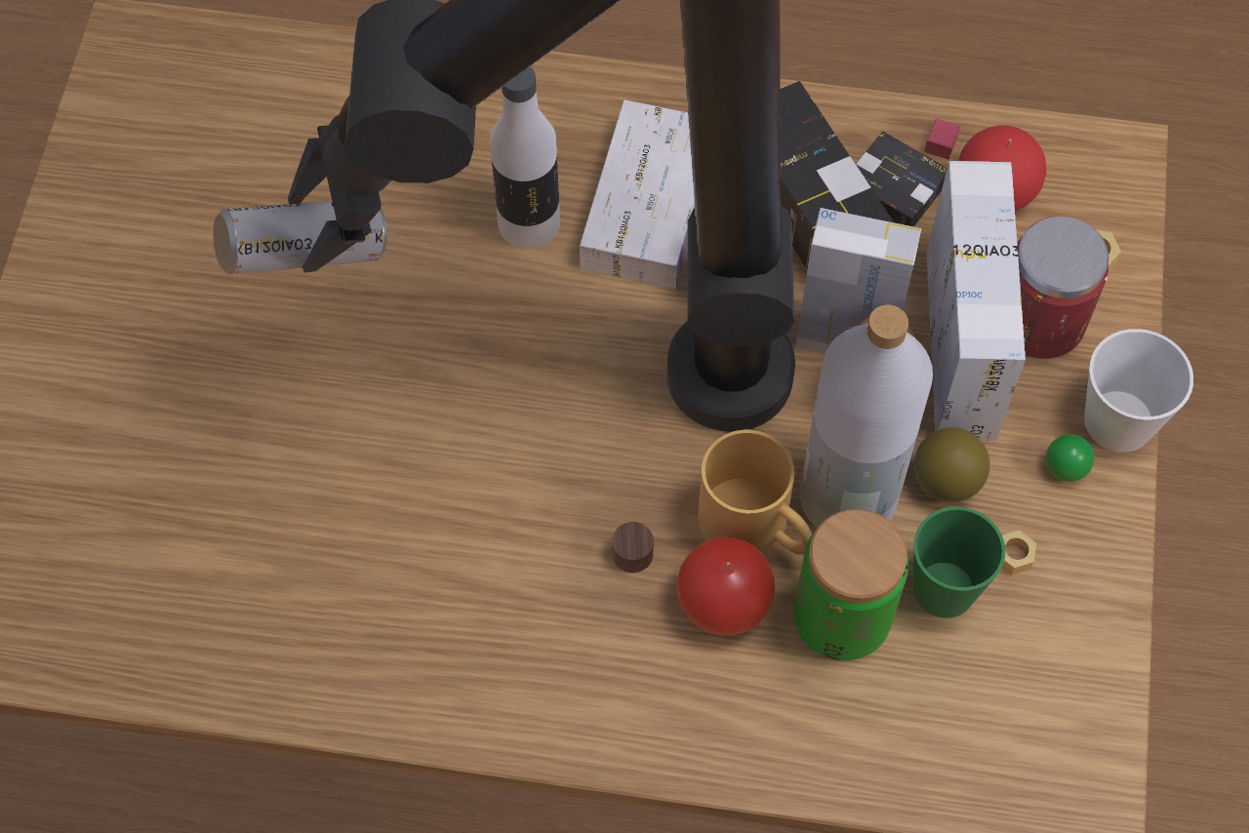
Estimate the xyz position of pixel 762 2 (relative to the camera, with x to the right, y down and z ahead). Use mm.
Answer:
(92, -277, 1363)

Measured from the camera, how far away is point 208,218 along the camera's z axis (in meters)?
1.96

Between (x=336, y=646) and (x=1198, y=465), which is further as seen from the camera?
(x=1198, y=465)

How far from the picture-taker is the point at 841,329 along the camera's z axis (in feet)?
6.07

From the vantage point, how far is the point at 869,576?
164.1 centimetres

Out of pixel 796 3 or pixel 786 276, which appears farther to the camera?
pixel 796 3

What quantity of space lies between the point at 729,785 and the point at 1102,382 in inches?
19.97

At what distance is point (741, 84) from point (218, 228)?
0.47 m

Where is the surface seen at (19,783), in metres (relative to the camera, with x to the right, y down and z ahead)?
(-0.793, 0.481, 2.669)

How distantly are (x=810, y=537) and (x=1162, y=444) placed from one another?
1.37 metres

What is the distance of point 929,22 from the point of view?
10.635 feet

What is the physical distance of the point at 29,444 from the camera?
6.077 feet

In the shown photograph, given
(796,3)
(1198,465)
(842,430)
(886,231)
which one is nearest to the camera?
(842,430)

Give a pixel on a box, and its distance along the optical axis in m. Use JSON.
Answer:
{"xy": [853, 274], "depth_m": 1.765}

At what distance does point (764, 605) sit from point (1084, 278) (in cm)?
40.6

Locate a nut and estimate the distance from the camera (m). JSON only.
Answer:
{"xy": [1027, 548], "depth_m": 1.794}

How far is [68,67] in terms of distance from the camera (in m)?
3.20

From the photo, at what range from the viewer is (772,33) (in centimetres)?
140.4

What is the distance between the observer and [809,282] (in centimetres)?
179.3
